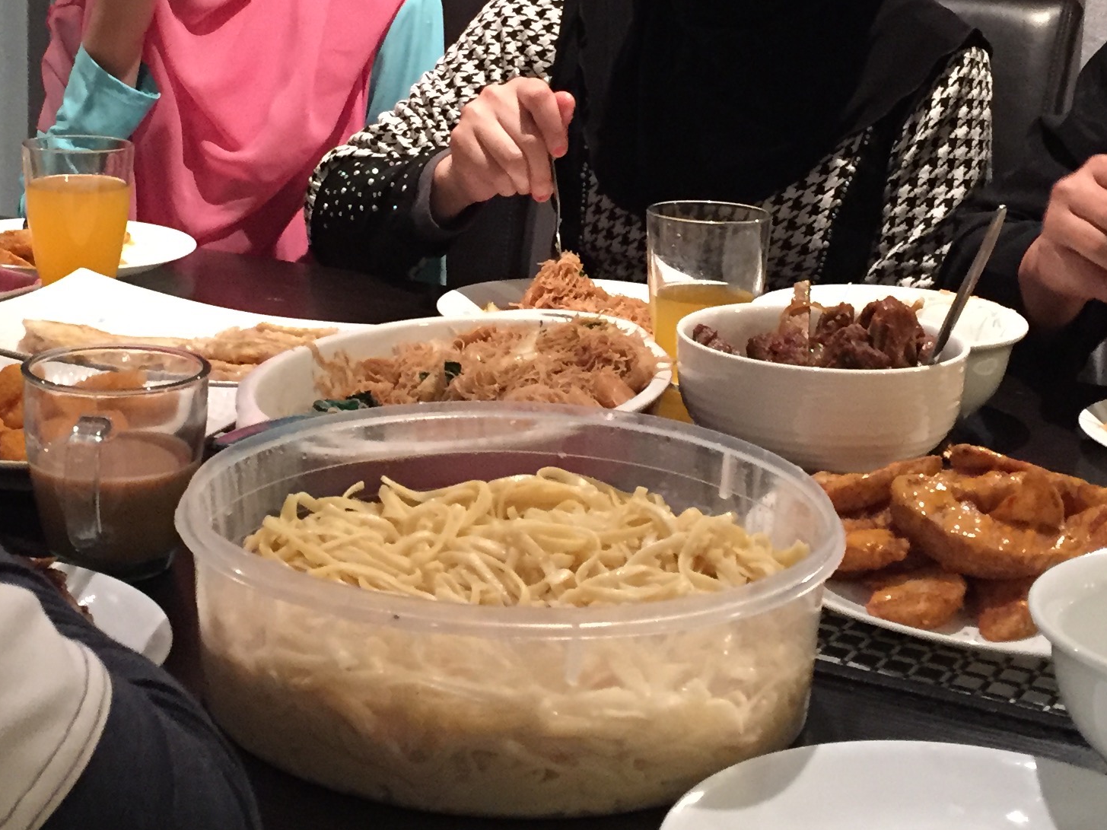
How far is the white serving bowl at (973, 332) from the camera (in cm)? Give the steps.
Edges: (814, 286), (972, 412)
Real size ≈ 15.5 cm
Apparent size = √((972 - 814)² + (412 - 286)²) = 202 px
Focal length ≈ 1700 px
Distance from the camera = focal length · real size / apparent size = 1700 · 15.5 / 202 = 130.4 cm
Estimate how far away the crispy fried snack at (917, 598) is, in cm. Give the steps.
Edges: (869, 598), (965, 598)
Real size ≈ 5.2 cm
Apparent size = 965 - 869 = 96 px
Distance from the camera = focal length · real size / apparent size = 1700 · 5.2 / 96 = 92.1 cm
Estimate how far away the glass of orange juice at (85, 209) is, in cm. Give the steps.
Edges: (53, 133), (53, 282)
Real size ≈ 14.7 cm
Apparent size = 282 - 133 = 149 px
Distance from the camera = focal length · real size / apparent size = 1700 · 14.7 / 149 = 167.7 cm
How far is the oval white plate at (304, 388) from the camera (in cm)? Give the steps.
Edges: (242, 378), (669, 361)
Real size ≈ 29.8 cm
Apparent size = √((669 - 242)² + (378 - 361)²) = 427 px
Distance from the camera = focal length · real size / apparent size = 1700 · 29.8 / 427 = 118.6 cm
